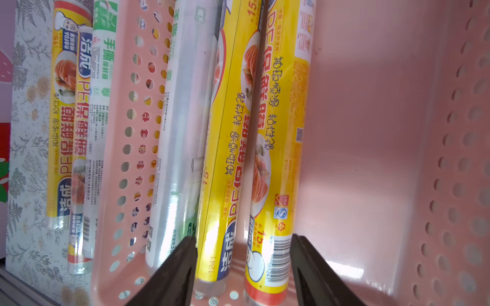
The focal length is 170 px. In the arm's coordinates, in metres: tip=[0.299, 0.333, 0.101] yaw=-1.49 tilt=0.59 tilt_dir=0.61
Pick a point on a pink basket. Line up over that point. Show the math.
Pink basket: at (393, 213)
Going straight down, the gripper lands at: (260, 221)
Error right in the picture ≈ 0.105 m
Error up in the picture ≈ 0.004 m
Picture right, in the arm's axes = (cos(yaw), sin(yaw)) = (cos(-1.49), sin(-1.49)) = (0.081, -0.997)
Picture up, in the arm's axes = (-sin(yaw), cos(yaw)) = (0.997, 0.081)
Move = error right × picture right + error up × picture up = 0.105 × (0.081, -0.997) + 0.004 × (0.997, 0.081) = (0.012, -0.104) m
Target = tip + move = (0.299, 0.333) + (0.012, -0.104) = (0.311, 0.229) m
Length of the move = √(0.012² + (-0.104)²) = 0.105 m
Lined up to begin with (within 0.02 m)? 0.105 ≥ 0.02, so no
